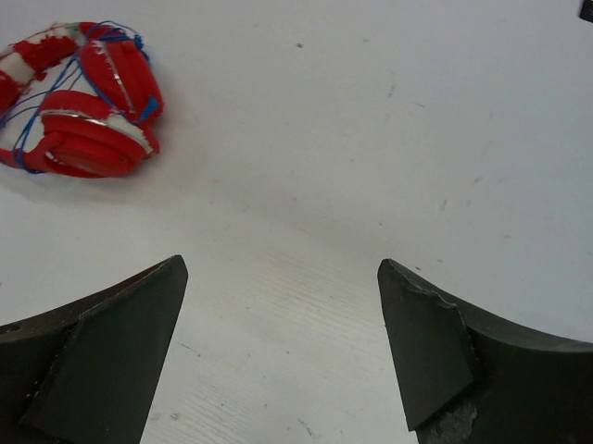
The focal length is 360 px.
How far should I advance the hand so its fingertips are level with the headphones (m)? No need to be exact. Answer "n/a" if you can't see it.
Around 0.17m forward.

